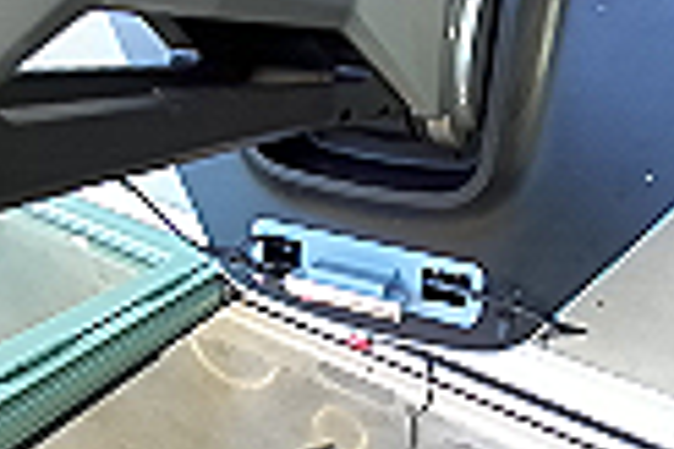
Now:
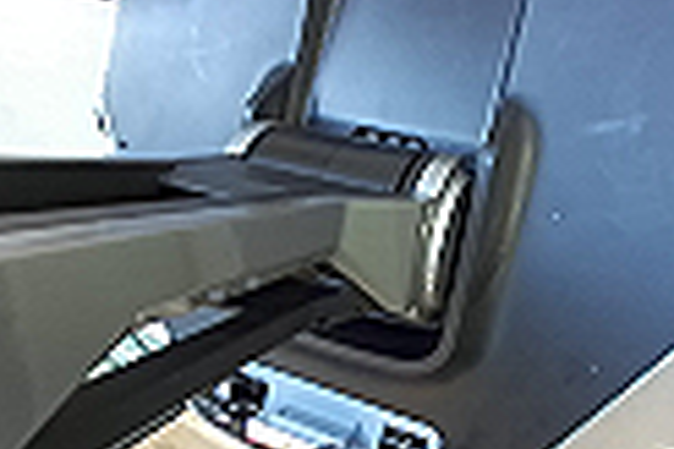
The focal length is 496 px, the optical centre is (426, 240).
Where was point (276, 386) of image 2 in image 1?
[309, 243]
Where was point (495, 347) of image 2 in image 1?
[538, 169]
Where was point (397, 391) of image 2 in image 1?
[434, 232]
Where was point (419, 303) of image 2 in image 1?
[452, 113]
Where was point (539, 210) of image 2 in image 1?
[581, 4]
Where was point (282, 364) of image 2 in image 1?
[314, 221]
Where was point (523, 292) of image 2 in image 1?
[567, 103]
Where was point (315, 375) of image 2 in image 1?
[348, 227]
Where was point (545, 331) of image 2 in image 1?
[593, 144]
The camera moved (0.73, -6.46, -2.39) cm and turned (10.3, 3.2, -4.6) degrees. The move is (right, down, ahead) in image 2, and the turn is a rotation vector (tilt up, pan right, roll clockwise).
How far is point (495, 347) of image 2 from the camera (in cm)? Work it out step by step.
In image 1: (538, 169)
Lens distortion: small
Without the rotation = (538, 169) rotated by (-10.3, -3.2, 4.6) degrees = (510, 267)
Parallax in y = 267 − 347 = -80 px
Pixels from centre = 267 − 240 = 27 px
Depth = (focal length × move down − pixels from centre × move ahead) ÷ parallax = (496 × (-6.46) − 27 × (-2.39)) ÷ (-80) = (-3204.16 − (-64.53)) ÷ (-80) = -3139.63 ÷ (-80) = 39.2 cm
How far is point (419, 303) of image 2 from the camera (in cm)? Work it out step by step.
In image 1: (452, 113)
Lens distortion: small
Without the rotation = (452, 113) rotated by (-10.3, -3.2, 4.6) degrees = (430, 206)
Parallax in y = 206 − 303 = -97 px
Pixels from centre = 206 − 240 = -34 px
Depth = (focal length × move down − pixels from centre × move ahead) ÷ parallax = (496 × (-6.46) − (-34) × (-2.39)) ÷ (-97) = (-3204.16 − 81.26) ÷ (-97) = -3285.42 ÷ (-97) = 33.9 cm
